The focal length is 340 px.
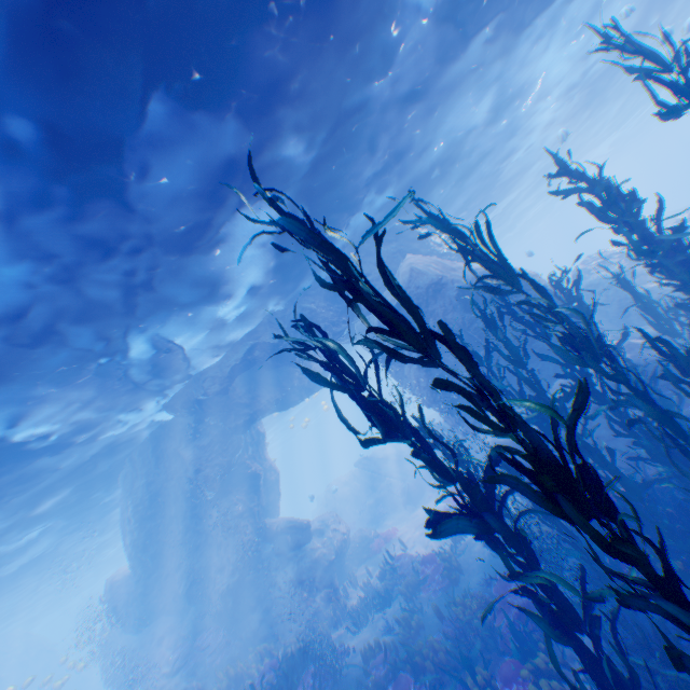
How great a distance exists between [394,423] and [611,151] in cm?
5905

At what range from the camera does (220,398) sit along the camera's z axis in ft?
56.3

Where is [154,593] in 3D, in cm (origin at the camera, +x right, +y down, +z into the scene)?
(-1082, 1414, 1962)

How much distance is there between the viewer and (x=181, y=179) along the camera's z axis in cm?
760

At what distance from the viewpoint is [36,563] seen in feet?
78.7

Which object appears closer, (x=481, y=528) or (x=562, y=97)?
(x=481, y=528)

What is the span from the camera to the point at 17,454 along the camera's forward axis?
12.0m

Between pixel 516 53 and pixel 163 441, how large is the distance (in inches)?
911

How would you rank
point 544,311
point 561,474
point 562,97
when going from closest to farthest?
1. point 561,474
2. point 544,311
3. point 562,97

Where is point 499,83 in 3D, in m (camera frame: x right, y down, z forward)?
(5.88, -9.94, 13.12)

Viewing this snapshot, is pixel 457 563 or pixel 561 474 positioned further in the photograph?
pixel 457 563

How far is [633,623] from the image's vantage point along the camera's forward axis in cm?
601

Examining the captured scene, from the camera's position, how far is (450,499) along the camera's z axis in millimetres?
17578

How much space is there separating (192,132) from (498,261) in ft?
21.0

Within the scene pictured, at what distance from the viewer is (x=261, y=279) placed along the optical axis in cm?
1323

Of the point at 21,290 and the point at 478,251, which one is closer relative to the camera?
the point at 478,251

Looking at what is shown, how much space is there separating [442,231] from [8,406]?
489 inches

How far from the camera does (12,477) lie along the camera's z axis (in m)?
12.9

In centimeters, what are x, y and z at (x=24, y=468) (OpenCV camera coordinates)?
(-1206, 464, 1297)

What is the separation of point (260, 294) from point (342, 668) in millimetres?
13192

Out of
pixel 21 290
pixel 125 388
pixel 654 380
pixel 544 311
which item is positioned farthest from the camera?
pixel 125 388

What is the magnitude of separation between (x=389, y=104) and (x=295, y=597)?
2000 centimetres

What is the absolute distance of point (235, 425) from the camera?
18047 mm
